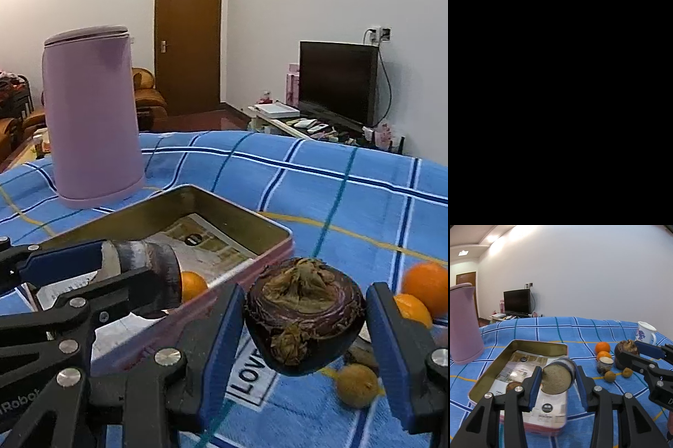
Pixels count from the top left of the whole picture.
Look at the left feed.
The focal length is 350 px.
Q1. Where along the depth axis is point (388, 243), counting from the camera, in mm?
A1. 309 mm.

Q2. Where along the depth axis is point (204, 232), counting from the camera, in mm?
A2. 356 mm.

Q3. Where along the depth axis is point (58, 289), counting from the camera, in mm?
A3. 285 mm.

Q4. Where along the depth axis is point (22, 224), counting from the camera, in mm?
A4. 398 mm.

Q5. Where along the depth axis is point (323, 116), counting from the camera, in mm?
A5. 1984 mm.

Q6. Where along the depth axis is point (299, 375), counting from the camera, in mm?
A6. 110 mm.

